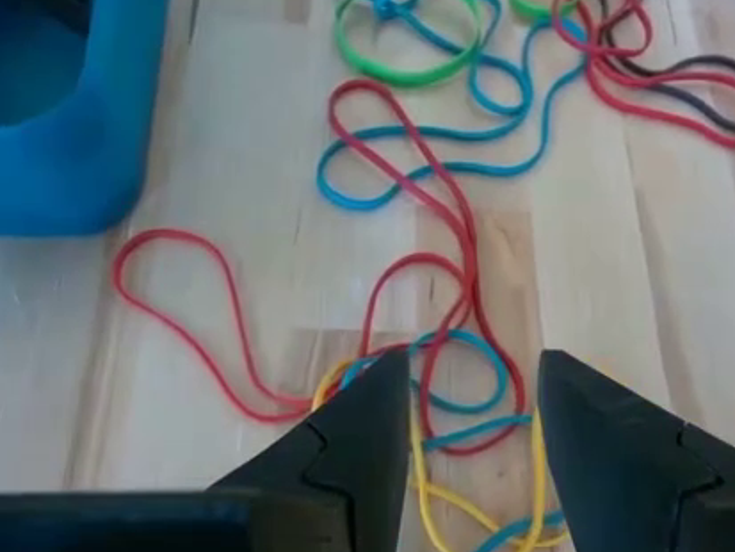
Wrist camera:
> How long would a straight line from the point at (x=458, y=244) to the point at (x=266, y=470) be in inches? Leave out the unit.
5.9
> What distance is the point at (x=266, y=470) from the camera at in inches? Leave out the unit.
2.5
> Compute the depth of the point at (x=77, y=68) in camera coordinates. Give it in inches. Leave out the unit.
8.6
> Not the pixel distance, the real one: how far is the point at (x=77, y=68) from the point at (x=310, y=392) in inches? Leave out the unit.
5.8
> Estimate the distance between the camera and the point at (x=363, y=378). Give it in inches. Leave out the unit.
3.6
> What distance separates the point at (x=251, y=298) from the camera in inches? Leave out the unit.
7.5
